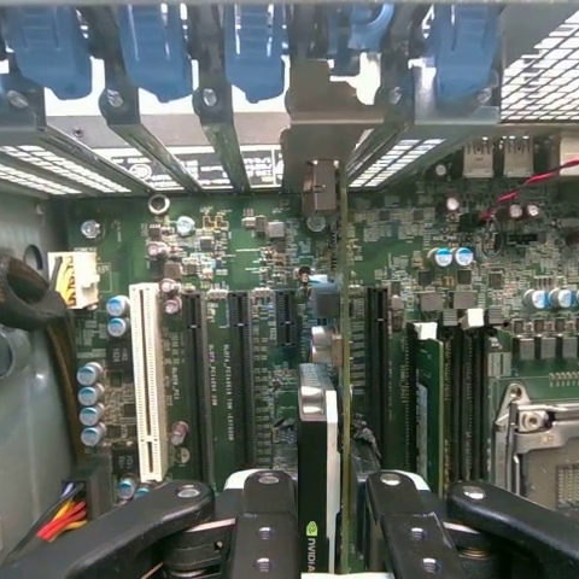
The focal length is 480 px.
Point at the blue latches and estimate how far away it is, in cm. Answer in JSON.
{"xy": [152, 50], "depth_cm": 8.9}
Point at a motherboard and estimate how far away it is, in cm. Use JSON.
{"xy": [226, 240], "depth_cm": 21.3}
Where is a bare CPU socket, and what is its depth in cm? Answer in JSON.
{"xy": [571, 457], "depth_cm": 22.6}
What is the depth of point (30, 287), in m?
0.167
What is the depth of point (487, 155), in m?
0.201
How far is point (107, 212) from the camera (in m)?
0.209
